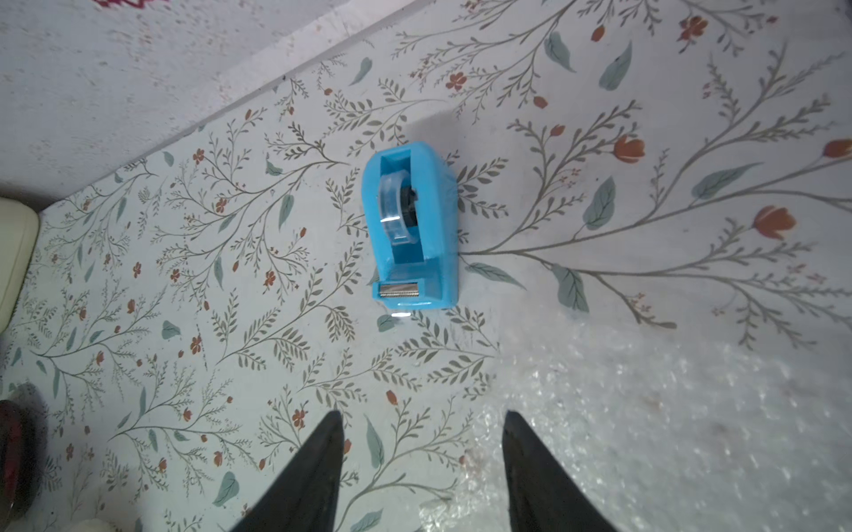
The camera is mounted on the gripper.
- sideways offset the bubble wrap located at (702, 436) vs gripper
(Unit: mm) Digits only. Use signs: + is right.
= 138
- sideways offset the blue tape dispenser vs gripper
(Unit: mm) Digits only. Count right as positive.
= -9
- How much further along its pointing direction must the tool tip go to reach the level of the bubble wrap (mm)? Digits only.
= 34
- After a 300 mm push forward along its pointing axis, is the end effector still shy of the blue tape dispenser?
= No
